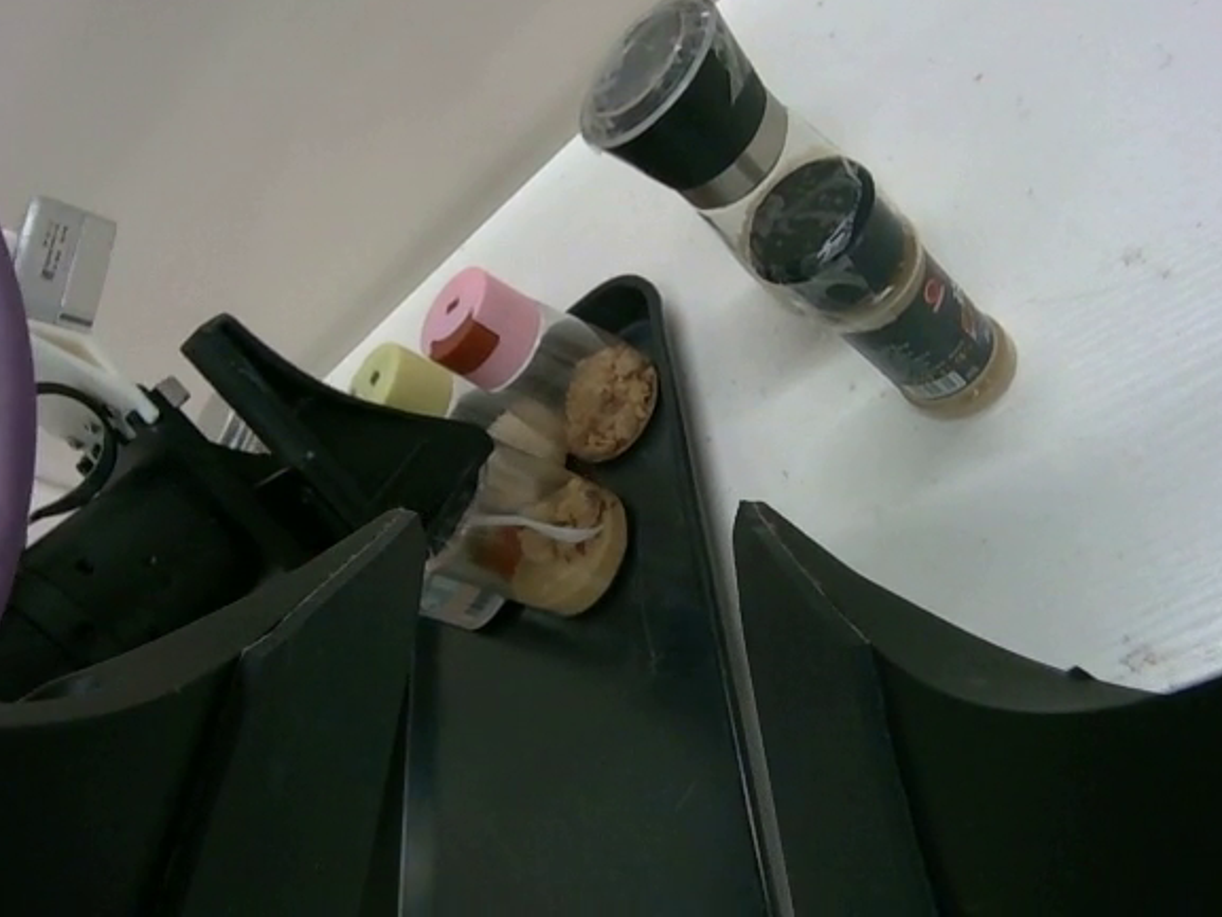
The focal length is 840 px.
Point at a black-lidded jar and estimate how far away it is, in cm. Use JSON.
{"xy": [678, 102], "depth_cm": 26.9}
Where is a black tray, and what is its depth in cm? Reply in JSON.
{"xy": [574, 784], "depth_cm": 35.1}
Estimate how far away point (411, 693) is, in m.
0.46
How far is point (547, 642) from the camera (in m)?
0.40
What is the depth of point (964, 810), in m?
0.06
